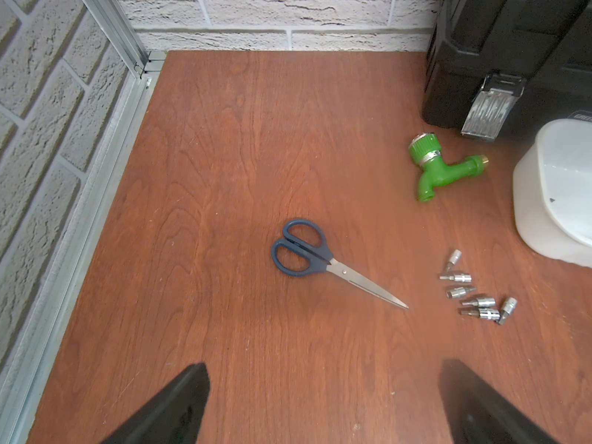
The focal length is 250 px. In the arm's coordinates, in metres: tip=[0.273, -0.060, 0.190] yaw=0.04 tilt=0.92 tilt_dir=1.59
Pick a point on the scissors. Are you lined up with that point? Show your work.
Scissors: pixel (318, 255)
Spot straight below the gripper: (323, 362)
Gap right in the image ≈ -0.006 m
Gap up in the image ≈ 0.106 m
Image right, in the arm's axes = (cos(yaw), sin(yaw)) = (cos(0.04), sin(0.04)) = (0.999, 0.040)
Image up, in the arm's axes = (-sin(yaw), cos(yaw)) = (-0.040, 0.999)
Move = gap right × image right + gap up × image up = -0.006 × (0.999, 0.040) + 0.106 × (-0.040, 0.999) = (-0.010, 0.106) m
Target = tip + move = (0.273, -0.060) + (-0.010, 0.106) = (0.263, 0.046) m
Distance to move = √((-0.010)² + 0.106²) = 0.106 m
Lined up (within 0.02 m)? 0.106 ≥ 0.02, so no
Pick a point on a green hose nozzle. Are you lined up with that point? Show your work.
Green hose nozzle: pixel (439, 174)
Spot straight below the gripper: (323, 362)
Gap right in the image ≈ 0.152 m
Gap up in the image ≈ 0.204 m
Image right, in the arm's axes = (cos(yaw), sin(yaw)) = (cos(0.04), sin(0.04)) = (0.999, 0.040)
Image up, in the arm's axes = (-sin(yaw), cos(yaw)) = (-0.040, 0.999)
Move = gap right × image right + gap up × image up = 0.152 × (0.999, 0.040) + 0.204 × (-0.040, 0.999) = (0.144, 0.210) m
Target = tip + move = (0.273, -0.060) + (0.144, 0.210) = (0.417, 0.150) m
Distance to move = √(0.144² + 0.210²) = 0.255 m
Lined up (within 0.02 m)? 0.255 ≥ 0.02, so no
